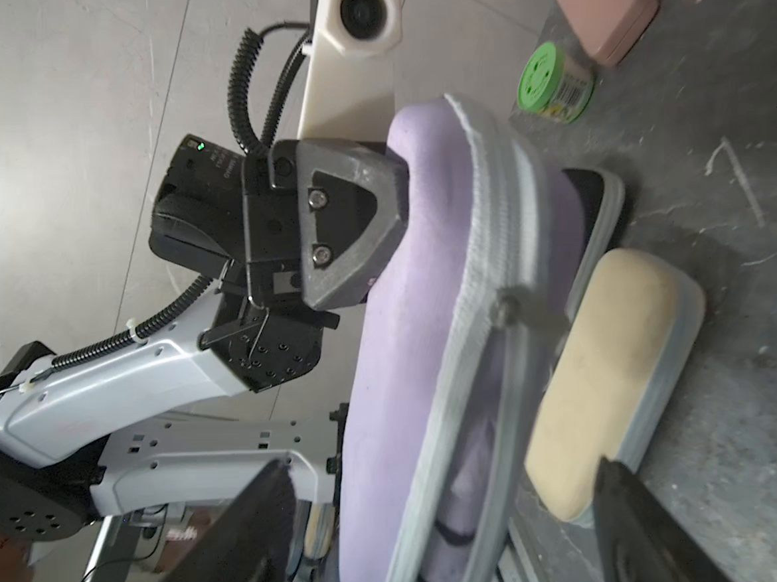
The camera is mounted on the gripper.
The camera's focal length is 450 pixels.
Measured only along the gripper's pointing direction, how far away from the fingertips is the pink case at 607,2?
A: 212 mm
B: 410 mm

B

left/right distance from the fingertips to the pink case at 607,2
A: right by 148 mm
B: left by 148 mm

A

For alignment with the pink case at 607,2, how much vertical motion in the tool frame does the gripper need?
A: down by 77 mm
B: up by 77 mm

B

